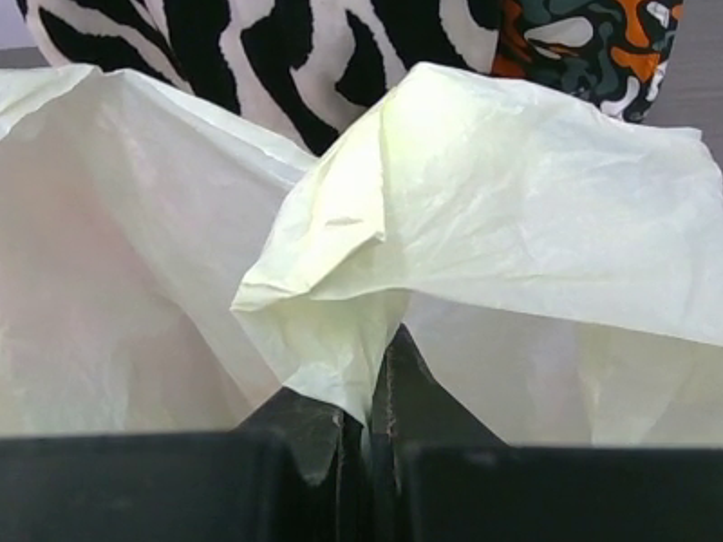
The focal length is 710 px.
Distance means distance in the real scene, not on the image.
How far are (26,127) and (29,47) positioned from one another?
2.299ft

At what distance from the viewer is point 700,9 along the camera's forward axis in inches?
27.07

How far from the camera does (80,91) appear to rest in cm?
25.4

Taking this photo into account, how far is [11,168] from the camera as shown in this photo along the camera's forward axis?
25.8 cm

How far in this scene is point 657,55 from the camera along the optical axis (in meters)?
0.43

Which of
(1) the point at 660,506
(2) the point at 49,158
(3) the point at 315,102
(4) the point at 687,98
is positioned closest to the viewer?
(1) the point at 660,506

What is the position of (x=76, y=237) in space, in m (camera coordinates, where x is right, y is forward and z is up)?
(-0.111, 0.278, 0.013)

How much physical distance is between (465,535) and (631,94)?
492 millimetres

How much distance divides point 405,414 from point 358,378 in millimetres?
14

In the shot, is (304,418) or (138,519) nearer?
(138,519)

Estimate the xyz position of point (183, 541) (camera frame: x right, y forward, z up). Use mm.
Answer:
(-8, 33, -12)

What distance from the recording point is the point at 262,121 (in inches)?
22.90

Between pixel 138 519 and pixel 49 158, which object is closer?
pixel 138 519

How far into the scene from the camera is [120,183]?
0.892 feet

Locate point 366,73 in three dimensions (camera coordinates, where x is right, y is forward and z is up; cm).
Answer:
(0.3, 47.5, 13.3)

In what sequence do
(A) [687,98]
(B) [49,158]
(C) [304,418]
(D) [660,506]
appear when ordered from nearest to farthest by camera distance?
(D) [660,506], (C) [304,418], (B) [49,158], (A) [687,98]

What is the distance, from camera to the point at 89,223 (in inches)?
10.93

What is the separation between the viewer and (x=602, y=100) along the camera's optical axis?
490 mm

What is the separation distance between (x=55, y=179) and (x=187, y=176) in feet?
0.16

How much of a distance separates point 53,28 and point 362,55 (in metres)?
0.29

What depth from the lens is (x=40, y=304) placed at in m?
0.28

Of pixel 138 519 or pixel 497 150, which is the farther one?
pixel 497 150

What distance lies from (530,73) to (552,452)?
56.0 cm
